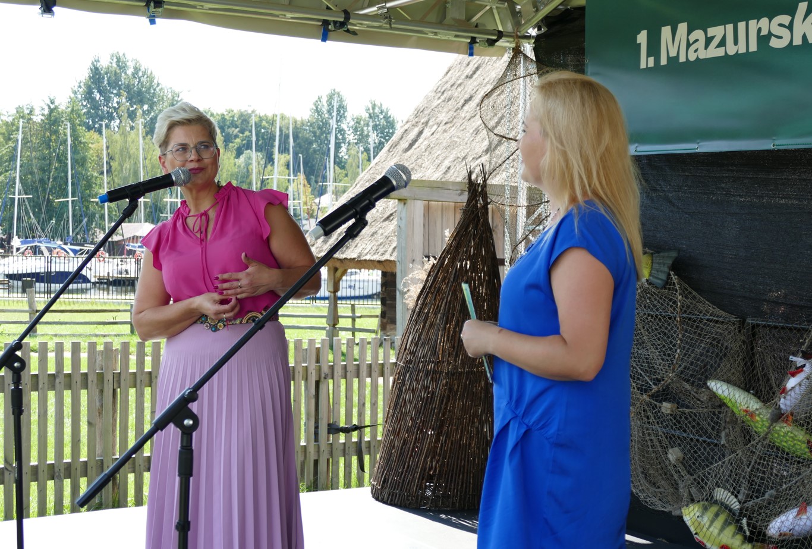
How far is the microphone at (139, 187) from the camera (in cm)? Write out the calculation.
Opposite edges: (100, 203), (190, 173)
True size across the view ≈ 32.7 cm
Size in the image = √((190 - 100)² + (203 - 173)²) = 95 px
Focal length ≈ 800 px
Depth = focal length × true size / size in the image = 800 × 32.7 / 95 = 275.4 cm
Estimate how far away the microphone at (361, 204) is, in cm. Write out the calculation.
Opposite edges: (309, 241), (407, 167)
True size across the view ≈ 35.6 cm
Size in the image = √((407 - 309)² + (241 - 167)²) = 123 px
Depth = focal length × true size / size in the image = 800 × 35.6 / 123 = 231.5 cm
